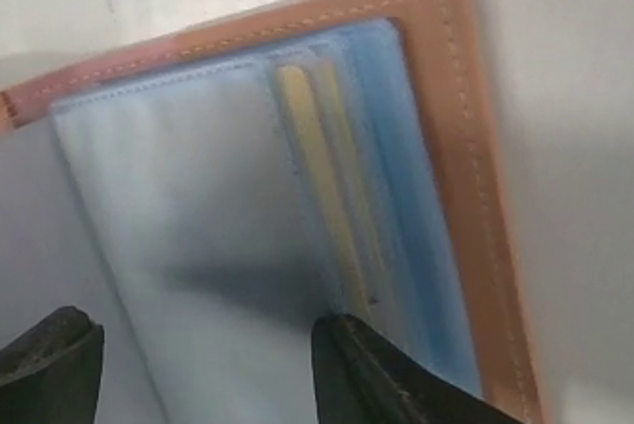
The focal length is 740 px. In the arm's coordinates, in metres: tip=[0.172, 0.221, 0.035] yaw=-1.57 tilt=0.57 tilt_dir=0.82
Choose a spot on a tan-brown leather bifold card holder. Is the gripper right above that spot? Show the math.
Tan-brown leather bifold card holder: pixel (211, 187)
Going straight down, the gripper lands at: (234, 298)
Error right in the picture ≈ -0.006 m
Error up in the picture ≈ 0.025 m
Picture right, in the arm's axes = (cos(yaw), sin(yaw)) = (cos(-1.57), sin(-1.57)) = (0.001, -1.000)
Picture up, in the arm's axes = (-sin(yaw), cos(yaw)) = (1.000, 0.001)
Move = error right * picture right + error up * picture up = -0.006 * (0.001, -1.000) + 0.025 * (1.000, 0.001) = (0.025, 0.006) m
Target = tip + move = (0.172, 0.221) + (0.025, 0.006) = (0.197, 0.227) m
Length of the move = sqrt(0.025^2 + 0.006^2) = 0.026 m
Lined up (within 0.02 m)? 0.026 >= 0.02, so no
